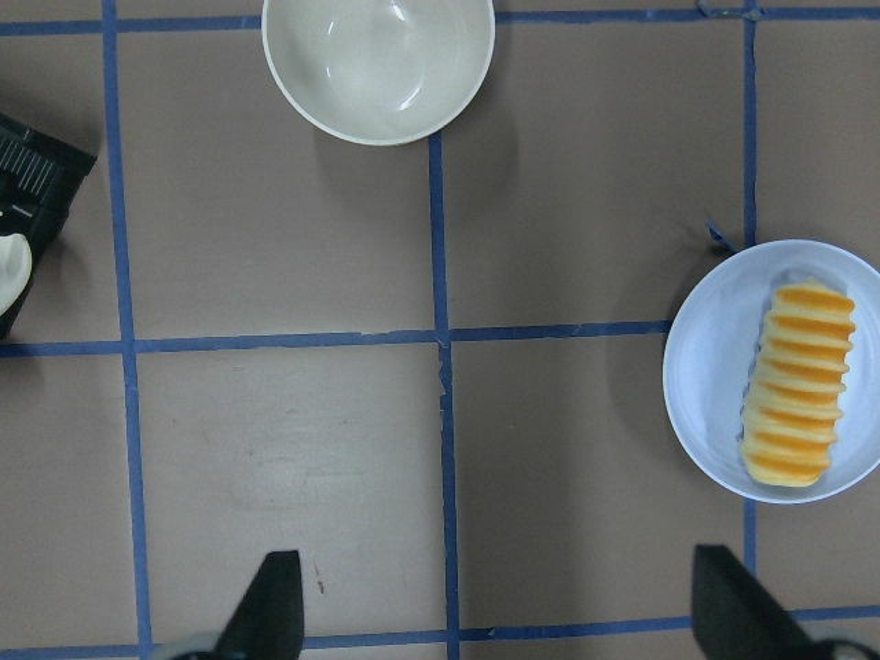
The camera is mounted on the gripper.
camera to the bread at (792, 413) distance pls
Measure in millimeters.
approx. 459 mm
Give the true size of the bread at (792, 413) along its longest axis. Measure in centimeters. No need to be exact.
approx. 15 cm
